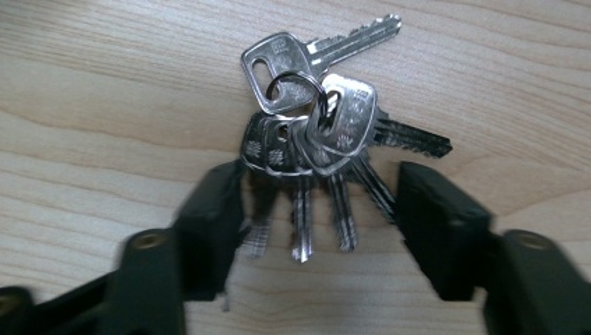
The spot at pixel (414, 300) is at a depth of 11.7 centimeters.
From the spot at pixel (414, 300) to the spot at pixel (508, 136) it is 7.0 centimeters.
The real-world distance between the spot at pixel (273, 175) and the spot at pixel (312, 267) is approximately 4.5 centimeters.
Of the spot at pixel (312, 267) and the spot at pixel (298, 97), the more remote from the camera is the spot at pixel (312, 267).
